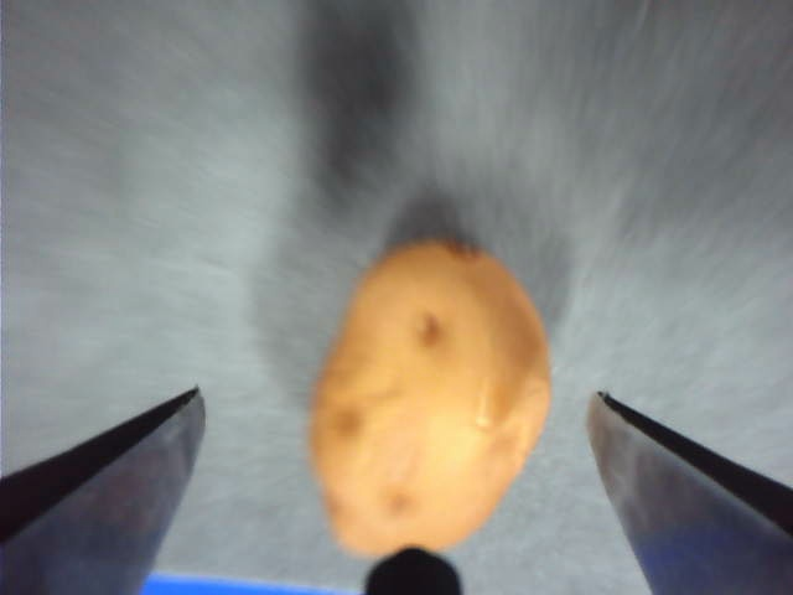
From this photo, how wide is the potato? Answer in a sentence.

To grasp the potato, the gripper must open about 2.6 in.

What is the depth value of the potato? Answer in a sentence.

The camera's distance to the potato comes out to 5.8 in.

